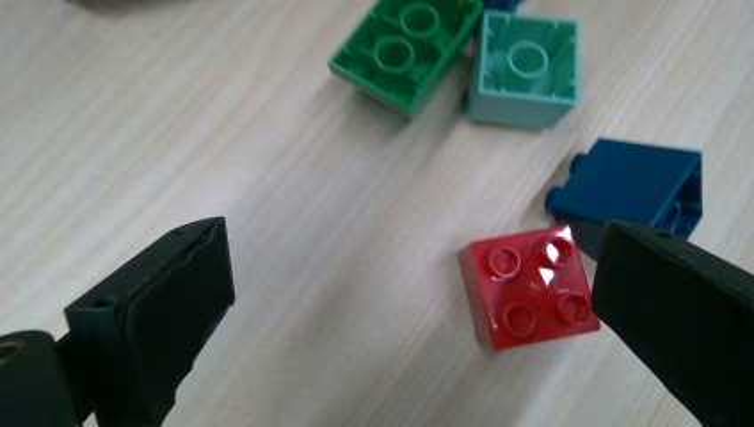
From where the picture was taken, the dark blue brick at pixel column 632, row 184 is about 11.3 cm away.
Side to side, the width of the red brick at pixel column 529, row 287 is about 3.5 cm.
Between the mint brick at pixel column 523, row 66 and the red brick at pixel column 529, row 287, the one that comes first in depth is the red brick.
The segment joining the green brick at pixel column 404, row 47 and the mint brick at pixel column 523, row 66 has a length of 4.2 cm.
